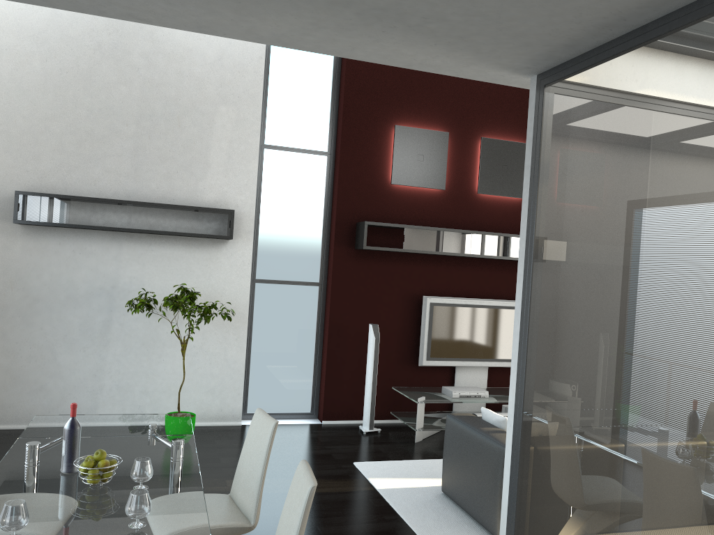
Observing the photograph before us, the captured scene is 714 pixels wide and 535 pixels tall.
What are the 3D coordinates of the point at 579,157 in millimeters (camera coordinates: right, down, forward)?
(868, -429, 2417)

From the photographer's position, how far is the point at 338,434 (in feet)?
21.5

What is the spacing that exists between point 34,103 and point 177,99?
1.34m

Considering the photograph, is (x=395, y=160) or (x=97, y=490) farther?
(x=395, y=160)

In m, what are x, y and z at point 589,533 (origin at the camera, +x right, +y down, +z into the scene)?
(0.84, 0.96, 2.23)

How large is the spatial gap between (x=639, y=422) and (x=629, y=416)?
0.04 m

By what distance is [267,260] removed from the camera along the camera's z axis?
6.92m

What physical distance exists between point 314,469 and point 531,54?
4068mm

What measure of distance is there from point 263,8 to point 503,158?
18.7ft

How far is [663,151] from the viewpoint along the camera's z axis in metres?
2.01

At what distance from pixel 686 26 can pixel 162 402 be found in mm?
5820

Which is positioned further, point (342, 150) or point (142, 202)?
point (342, 150)

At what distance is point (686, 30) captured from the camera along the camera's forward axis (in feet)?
6.39

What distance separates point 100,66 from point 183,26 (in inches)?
169

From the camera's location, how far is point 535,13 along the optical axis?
2084mm

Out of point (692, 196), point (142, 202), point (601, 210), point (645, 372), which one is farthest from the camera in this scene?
point (142, 202)

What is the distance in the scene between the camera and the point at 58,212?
5799 mm

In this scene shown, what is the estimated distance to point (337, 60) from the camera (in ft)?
23.2

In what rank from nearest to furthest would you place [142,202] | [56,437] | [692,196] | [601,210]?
[692,196] < [601,210] < [56,437] < [142,202]

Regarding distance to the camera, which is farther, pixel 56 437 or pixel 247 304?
pixel 247 304

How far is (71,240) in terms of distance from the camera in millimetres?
6109

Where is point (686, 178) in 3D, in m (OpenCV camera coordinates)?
(1.02, -0.27, 1.91)

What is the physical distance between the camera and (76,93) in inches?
240
